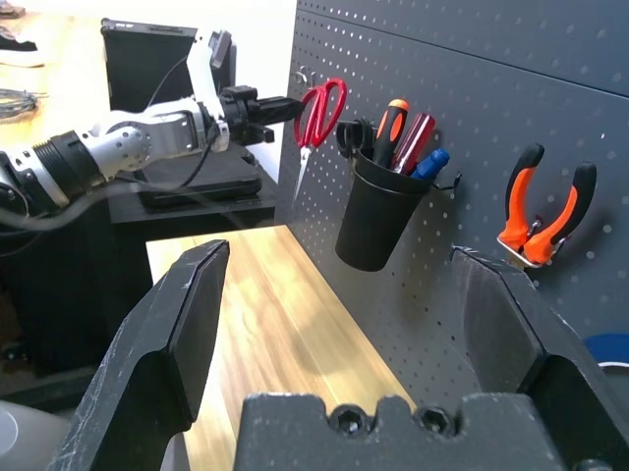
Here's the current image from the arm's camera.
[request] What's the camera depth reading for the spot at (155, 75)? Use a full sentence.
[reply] Seen from the camera, the spot at (155, 75) lies at a depth of 1520mm.
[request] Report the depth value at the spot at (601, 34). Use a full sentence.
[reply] From the viewpoint of this photo, the spot at (601, 34) is 280mm away.
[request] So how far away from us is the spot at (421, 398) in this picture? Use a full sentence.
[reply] The distance from the camera to the spot at (421, 398) comes out to 516mm.
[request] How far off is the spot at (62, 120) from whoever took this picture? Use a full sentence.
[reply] The distance between the lens and the spot at (62, 120) is 898mm.
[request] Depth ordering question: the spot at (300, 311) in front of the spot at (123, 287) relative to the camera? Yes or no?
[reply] Yes.
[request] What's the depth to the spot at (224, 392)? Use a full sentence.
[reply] The distance from the camera to the spot at (224, 392) comes out to 503mm.
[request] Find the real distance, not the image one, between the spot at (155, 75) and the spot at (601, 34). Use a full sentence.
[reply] The real-world distance between the spot at (155, 75) and the spot at (601, 34) is approximately 1559mm.
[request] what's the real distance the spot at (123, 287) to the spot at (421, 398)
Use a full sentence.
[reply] Between the spot at (123, 287) and the spot at (421, 398), the distance is 695mm.
